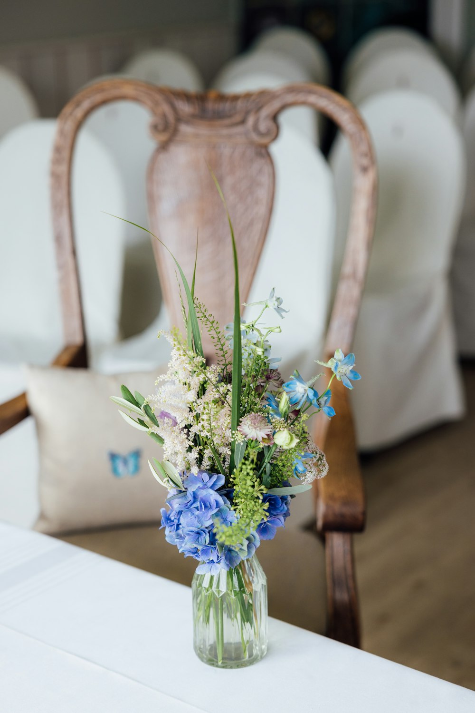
Question: What size is the flower bouquet along its longest edge in cm? No need to be exact.
Answer: about 46 cm

Question: Test: the glass vase at (230, 614) width greater than 4 cm? Answer yes or no.
Answer: yes

Question: How broad is the carved chair back in cm? No need to be exact.
Answer: about 51 cm

